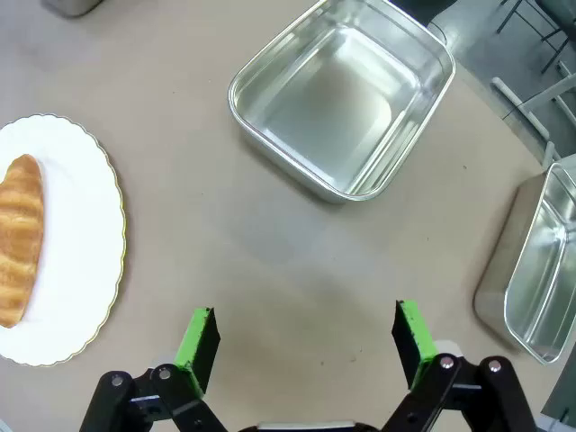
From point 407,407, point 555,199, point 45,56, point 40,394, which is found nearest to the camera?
point 407,407

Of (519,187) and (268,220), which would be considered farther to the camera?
(519,187)

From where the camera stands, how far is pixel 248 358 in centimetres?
23.9

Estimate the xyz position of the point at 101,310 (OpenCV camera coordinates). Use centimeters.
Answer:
(-14.3, 6.8, 21.3)

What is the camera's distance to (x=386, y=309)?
10.20 inches

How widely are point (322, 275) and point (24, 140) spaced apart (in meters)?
0.298

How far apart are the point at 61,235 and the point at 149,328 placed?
0.353 ft

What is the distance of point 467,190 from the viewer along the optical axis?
0.284m

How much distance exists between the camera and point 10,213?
18.7 centimetres

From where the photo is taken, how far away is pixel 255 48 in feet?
0.894

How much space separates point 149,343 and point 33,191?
6.29 inches

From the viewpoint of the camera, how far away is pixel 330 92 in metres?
0.275

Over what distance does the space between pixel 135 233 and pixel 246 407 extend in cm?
16.7

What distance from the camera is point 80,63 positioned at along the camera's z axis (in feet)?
0.812

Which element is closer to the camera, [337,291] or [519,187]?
[337,291]

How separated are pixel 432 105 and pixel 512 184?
155 millimetres

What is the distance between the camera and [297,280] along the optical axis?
0.828 feet

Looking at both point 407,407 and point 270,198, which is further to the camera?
point 270,198

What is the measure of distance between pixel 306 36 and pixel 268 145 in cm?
11.9

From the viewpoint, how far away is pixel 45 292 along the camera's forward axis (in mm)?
215

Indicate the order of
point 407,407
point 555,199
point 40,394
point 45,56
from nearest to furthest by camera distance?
point 407,407, point 40,394, point 45,56, point 555,199

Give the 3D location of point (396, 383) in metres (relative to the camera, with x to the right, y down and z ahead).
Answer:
(0.096, 0.143, 0.252)

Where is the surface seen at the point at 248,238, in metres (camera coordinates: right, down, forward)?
(-0.031, 0.012, 0.251)
